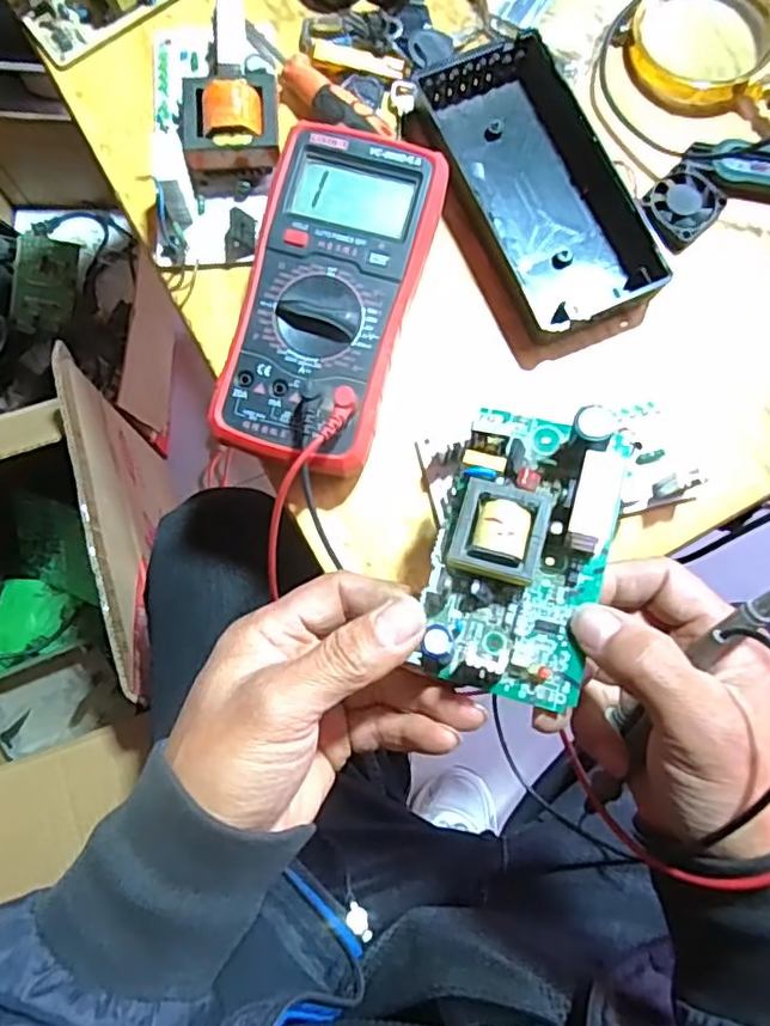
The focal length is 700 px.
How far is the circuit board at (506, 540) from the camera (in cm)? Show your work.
Edges: (522, 415), (522, 703)
True size: about 12.2 cm
Apparent size = 703 - 415 = 288 px
Distance from the camera = focal length * true size / apparent size = 700 * 12.2 / 288 = 29.7 cm
